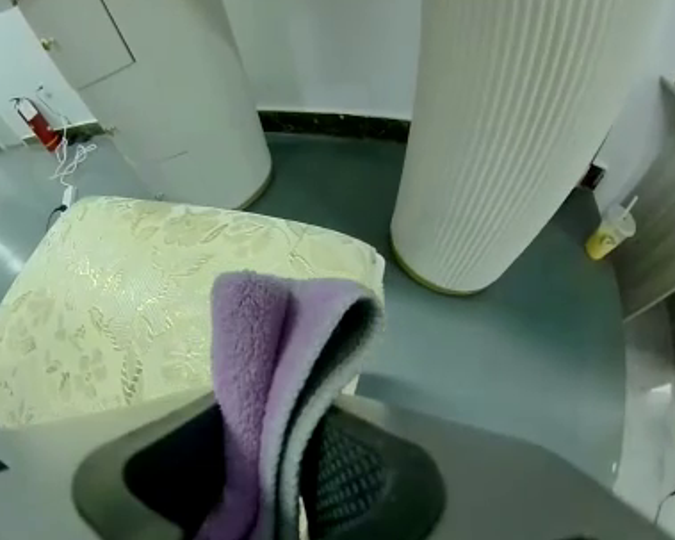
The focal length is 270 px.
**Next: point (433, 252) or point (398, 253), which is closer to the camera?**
point (433, 252)

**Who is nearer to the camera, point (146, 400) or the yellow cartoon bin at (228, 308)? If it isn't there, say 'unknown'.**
unknown

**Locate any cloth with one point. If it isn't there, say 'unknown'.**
(262, 362)

